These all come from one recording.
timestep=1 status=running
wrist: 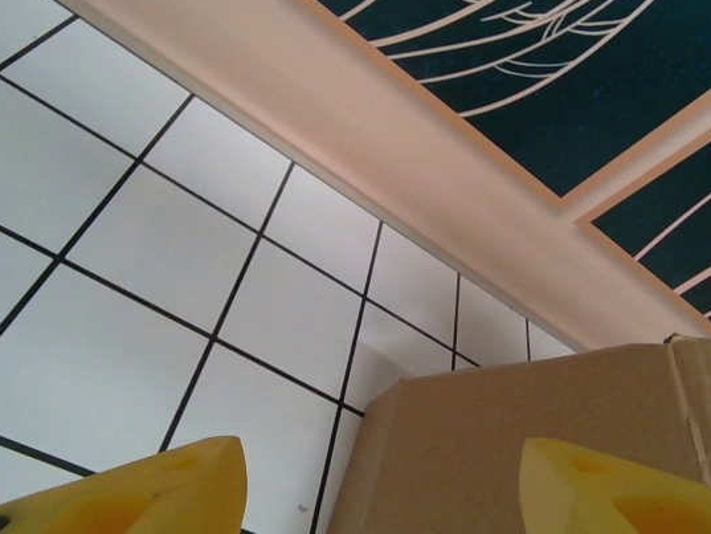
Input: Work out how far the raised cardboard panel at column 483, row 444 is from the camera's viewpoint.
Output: ~28.3 cm
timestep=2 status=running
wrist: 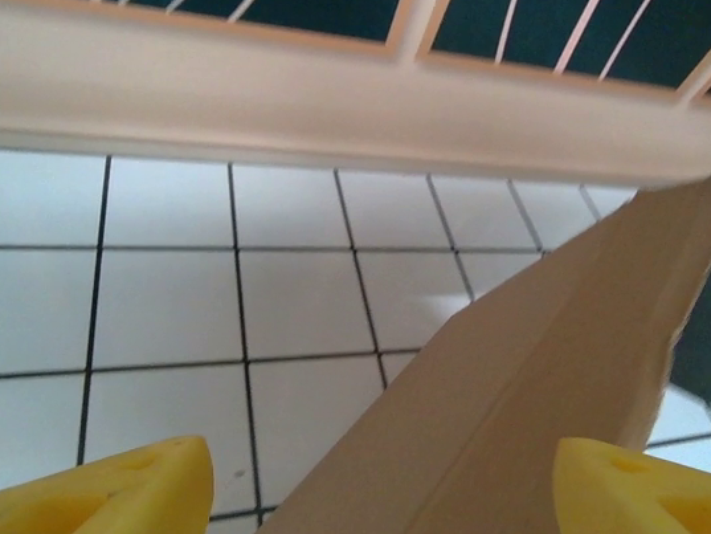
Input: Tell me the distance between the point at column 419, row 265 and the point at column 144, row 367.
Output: ~23.9 cm
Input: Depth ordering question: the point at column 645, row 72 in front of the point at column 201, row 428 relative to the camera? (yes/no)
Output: no
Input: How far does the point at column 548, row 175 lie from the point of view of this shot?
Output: ~60.2 cm
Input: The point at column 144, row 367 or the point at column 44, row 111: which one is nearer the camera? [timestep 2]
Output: the point at column 144, row 367
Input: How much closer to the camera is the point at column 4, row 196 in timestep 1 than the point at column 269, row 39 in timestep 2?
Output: 12.9 cm
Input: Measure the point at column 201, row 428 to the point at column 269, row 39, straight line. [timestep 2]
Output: ~31.0 cm
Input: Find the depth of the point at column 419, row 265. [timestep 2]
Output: ~46.8 cm
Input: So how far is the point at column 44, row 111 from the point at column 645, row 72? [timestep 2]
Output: ~58.1 cm
